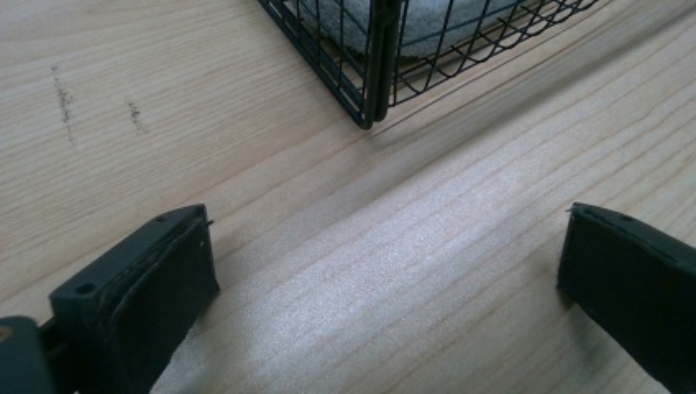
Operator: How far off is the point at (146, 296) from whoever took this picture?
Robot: roughly 6.0 cm
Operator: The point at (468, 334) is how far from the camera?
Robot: roughly 9.0 cm
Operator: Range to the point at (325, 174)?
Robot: roughly 11.1 cm
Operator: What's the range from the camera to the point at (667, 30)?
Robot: roughly 13.9 cm
